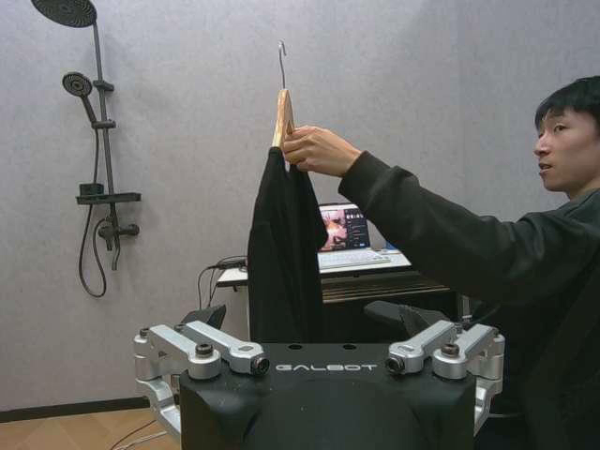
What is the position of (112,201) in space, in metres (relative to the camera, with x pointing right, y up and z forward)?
(-0.878, 0.125, 1.749)

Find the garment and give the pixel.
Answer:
[286,263]

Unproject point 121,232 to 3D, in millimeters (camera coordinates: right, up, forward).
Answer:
(-864, -24, 1807)

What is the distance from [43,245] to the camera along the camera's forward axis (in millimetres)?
1842

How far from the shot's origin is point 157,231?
1.87 meters

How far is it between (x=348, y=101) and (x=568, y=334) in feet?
4.92

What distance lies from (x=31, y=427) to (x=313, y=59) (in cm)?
232.3

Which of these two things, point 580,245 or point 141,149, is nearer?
point 580,245

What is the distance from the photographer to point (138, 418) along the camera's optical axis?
71.23 inches

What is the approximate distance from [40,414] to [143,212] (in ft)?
3.87

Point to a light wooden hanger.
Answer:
[282,116]

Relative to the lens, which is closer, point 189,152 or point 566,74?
point 566,74

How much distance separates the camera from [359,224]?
5.681 feet

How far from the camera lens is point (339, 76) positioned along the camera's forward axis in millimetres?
1877

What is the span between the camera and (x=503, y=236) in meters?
0.51

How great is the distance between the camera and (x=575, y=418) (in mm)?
772

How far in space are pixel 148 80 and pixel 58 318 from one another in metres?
1.30

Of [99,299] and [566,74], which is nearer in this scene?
[566,74]

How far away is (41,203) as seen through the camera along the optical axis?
1831mm
